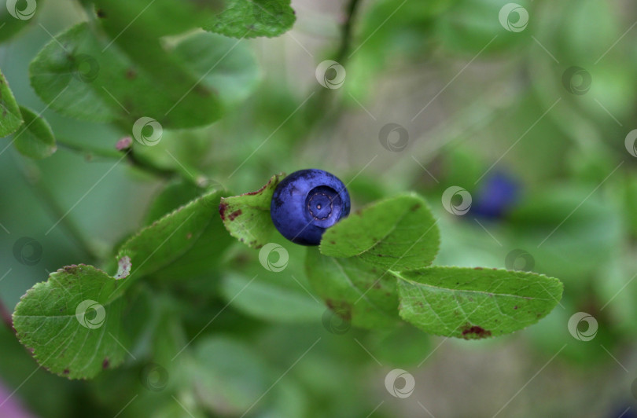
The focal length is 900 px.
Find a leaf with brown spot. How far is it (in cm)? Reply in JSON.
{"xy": [387, 234], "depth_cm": 8.3}
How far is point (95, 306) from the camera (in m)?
0.092
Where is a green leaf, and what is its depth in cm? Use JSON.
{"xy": [117, 84], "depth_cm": 10.0}
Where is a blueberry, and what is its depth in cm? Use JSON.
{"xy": [308, 205], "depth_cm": 8.7}
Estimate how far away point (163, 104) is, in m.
0.101
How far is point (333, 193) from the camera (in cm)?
9.0
